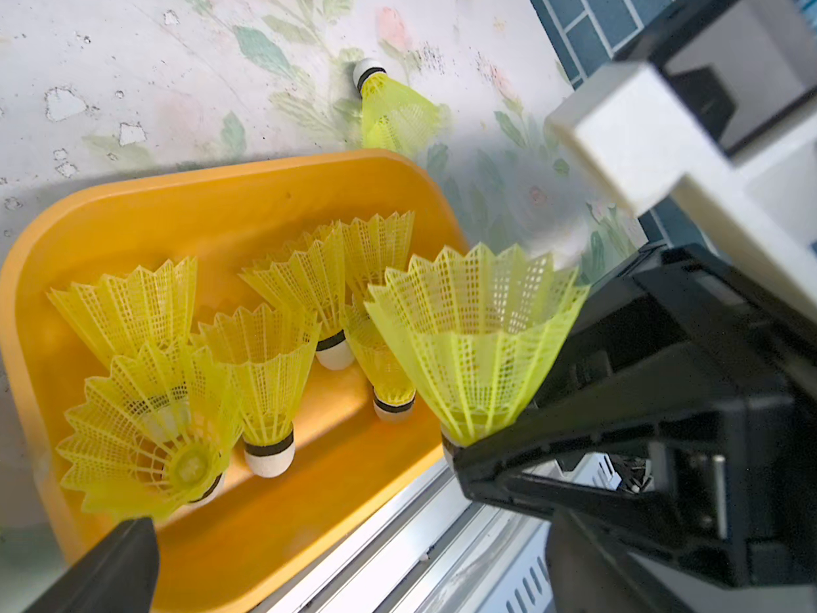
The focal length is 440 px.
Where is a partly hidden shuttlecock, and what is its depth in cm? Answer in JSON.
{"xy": [156, 421], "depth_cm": 19.5}
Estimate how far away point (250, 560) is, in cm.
18.3
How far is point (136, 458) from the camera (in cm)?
18.5
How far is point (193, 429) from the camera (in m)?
0.201
